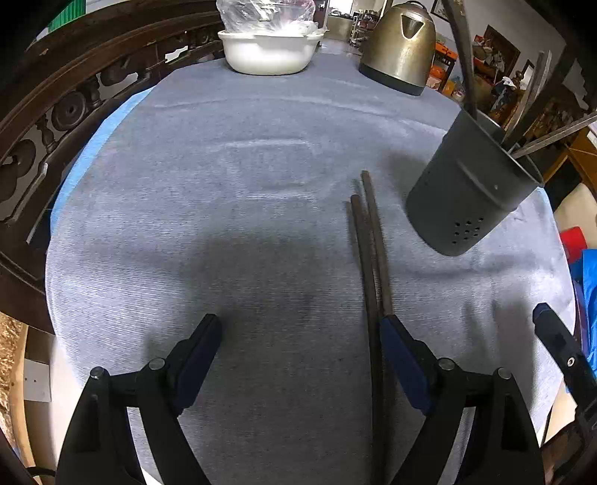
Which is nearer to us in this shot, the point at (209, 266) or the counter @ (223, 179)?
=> the point at (209, 266)
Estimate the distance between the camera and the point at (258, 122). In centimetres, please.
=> 21.0 cm
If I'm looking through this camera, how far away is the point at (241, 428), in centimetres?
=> 9.4 cm
